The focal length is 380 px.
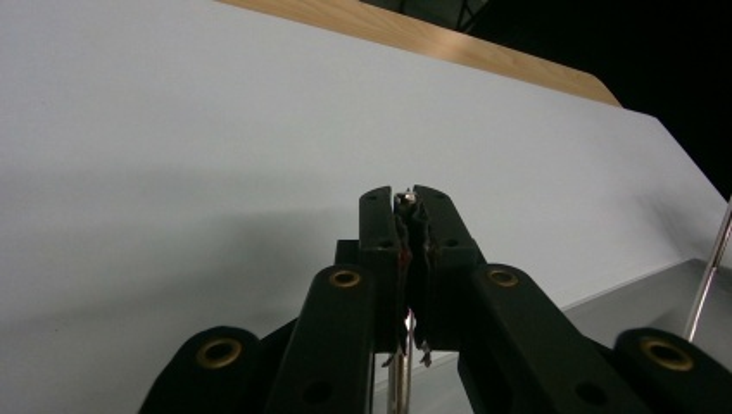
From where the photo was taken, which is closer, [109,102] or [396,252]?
[396,252]

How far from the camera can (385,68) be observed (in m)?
0.227

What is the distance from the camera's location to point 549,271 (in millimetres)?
197

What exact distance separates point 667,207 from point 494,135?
213mm

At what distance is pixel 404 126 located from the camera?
20.3 cm

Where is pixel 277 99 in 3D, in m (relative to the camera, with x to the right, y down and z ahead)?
(-0.040, -0.048, 0.167)

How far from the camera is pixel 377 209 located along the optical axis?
0.313 feet

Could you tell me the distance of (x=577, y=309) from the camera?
0.191 metres

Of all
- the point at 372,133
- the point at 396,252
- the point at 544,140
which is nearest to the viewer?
the point at 396,252

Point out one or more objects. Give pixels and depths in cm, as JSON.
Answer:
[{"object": "metal post", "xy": [406, 202], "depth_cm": 10.1}]

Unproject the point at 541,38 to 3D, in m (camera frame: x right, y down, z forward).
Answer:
(0.538, -0.519, 1.145)

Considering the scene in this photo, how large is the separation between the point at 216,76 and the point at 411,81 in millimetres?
121

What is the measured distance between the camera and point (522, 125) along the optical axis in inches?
10.95

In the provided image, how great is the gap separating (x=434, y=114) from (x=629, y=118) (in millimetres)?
340

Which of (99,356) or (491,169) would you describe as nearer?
(99,356)

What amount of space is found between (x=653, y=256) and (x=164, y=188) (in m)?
0.313

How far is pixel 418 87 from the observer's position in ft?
0.765

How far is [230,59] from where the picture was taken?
166mm
